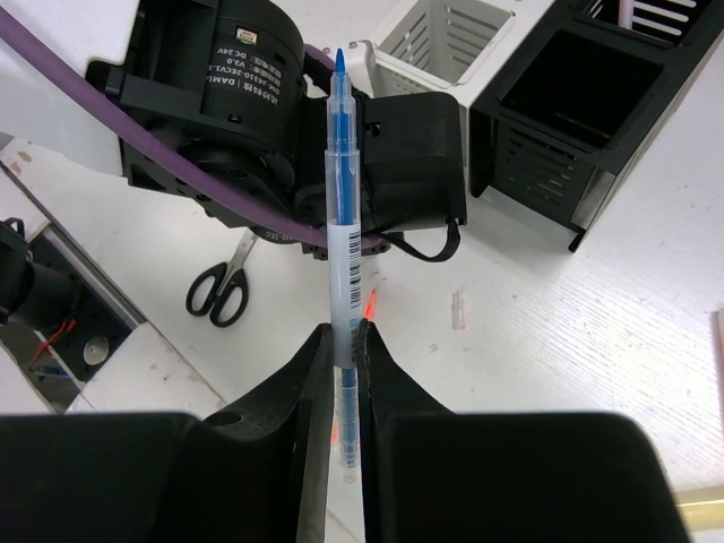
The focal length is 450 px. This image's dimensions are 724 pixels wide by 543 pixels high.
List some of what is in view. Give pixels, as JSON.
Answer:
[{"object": "clear plastic pen", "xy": [338, 170]}]

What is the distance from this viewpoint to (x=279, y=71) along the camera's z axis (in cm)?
17.1

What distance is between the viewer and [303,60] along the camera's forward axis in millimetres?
194

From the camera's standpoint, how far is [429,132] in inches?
7.76

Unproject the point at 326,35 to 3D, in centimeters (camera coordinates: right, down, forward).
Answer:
(-4.6, -29.0, 53.9)

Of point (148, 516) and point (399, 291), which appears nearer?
point (148, 516)

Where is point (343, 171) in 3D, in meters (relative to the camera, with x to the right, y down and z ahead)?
(-0.006, -0.028, 0.123)

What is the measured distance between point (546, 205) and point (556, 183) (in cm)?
4.5

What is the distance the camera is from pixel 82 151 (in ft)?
0.54

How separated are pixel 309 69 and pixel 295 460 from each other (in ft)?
0.65

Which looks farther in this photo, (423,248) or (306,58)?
(423,248)

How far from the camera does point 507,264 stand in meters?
0.40

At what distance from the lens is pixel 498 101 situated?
30.7 cm

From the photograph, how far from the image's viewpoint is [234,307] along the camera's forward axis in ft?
1.46

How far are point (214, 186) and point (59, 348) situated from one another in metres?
0.42

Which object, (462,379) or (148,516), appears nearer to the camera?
(148,516)

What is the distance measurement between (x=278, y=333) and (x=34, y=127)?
29.4cm

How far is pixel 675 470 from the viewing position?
1.056 ft
